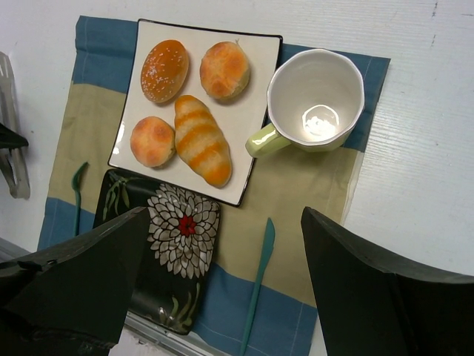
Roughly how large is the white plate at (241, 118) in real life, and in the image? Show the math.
Real size ≈ 21.1 cm
Edges: (175, 184), (210, 30)
Size in the image = sqrt((210 - 175)^2 + (184 - 30)^2) = 158 px
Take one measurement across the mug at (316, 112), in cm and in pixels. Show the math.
Real size ≈ 7.9 cm
Edges: (267, 94), (353, 127)
Size in the image = sqrt((353 - 267)^2 + (127 - 94)^2) = 92 px
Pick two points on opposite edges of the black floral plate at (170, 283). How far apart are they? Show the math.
Real size ≈ 19.2 cm
Edges: (132, 311), (167, 183)
Size in the image = sqrt((167 - 132)^2 + (311 - 183)^2) = 133 px
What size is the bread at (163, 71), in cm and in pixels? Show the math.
Real size ≈ 8.4 cm
Edges: (149, 100), (179, 41)
Size in the image = sqrt((179 - 149)^2 + (100 - 41)^2) = 66 px
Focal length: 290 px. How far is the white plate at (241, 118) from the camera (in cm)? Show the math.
Depth = focal length * real size / size in the image = 290 * 21.1 / 158 = 38.7 cm
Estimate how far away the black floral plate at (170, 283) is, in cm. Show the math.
Depth = focal length * real size / size in the image = 290 * 19.2 / 133 = 41.9 cm
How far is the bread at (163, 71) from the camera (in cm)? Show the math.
Depth = focal length * real size / size in the image = 290 * 8.4 / 66 = 36.9 cm
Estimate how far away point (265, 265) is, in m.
0.367
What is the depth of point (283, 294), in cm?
36.2
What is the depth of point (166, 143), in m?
0.377
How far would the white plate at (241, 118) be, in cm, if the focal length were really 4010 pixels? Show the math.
Depth = focal length * real size / size in the image = 4010 * 21.1 / 158 = 535.5 cm
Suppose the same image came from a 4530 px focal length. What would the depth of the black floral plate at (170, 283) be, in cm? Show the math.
Depth = focal length * real size / size in the image = 4530 * 19.2 / 133 = 654.0 cm
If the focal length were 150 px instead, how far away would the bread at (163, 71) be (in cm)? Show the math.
Depth = focal length * real size / size in the image = 150 * 8.4 / 66 = 19.1 cm
